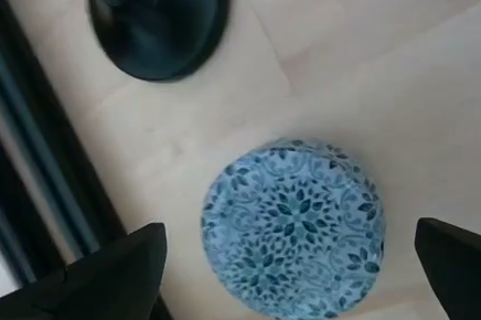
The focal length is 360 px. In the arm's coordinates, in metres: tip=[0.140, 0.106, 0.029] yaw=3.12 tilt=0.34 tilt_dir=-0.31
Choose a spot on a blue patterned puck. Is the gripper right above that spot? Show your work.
Blue patterned puck: pixel (295, 227)
Where the gripper would land: (298, 217)
Offset right in the image ≈ -0.001 m
Offset up in the image ≈ -0.004 m
Image right, in the arm's axes = (cos(yaw), sin(yaw)) = (cos(3.12), sin(3.12)) = (-1.000, 0.022)
Image up, in the arm's axes = (-sin(yaw), cos(yaw)) = (-0.022, -1.000)
Move = offset right · image right + offset up · image up = -0.001 · (-1.000, 0.022) + (-0.004) · (-0.022, -1.000) = (0.001, 0.004) m
Target = tip + move = (0.140, 0.106) + (0.001, 0.004) = (0.141, 0.110) m
Length of the move = √(0.001² + 0.004²) = 0.004 m
Lined up (within 0.02 m)? 0.004 < 0.02, so yes
